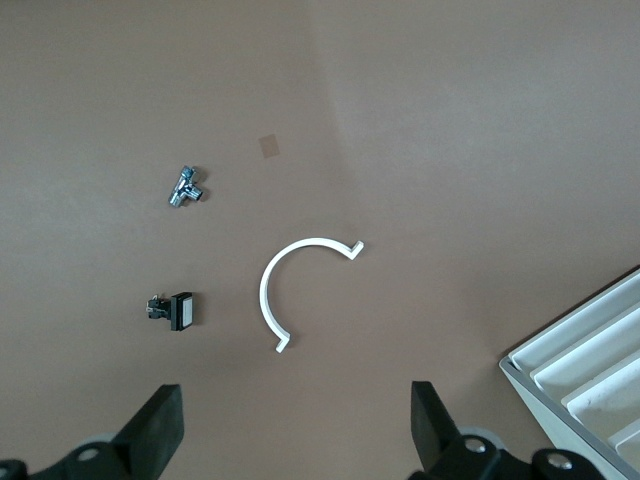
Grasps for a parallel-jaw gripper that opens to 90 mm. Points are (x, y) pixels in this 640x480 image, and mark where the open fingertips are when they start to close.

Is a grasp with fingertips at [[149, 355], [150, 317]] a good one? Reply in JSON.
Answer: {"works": false, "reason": "finger_hits_object"}

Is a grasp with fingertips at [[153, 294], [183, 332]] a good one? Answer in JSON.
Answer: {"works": true}

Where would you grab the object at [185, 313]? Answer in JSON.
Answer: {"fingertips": [[141, 306], [200, 310]]}

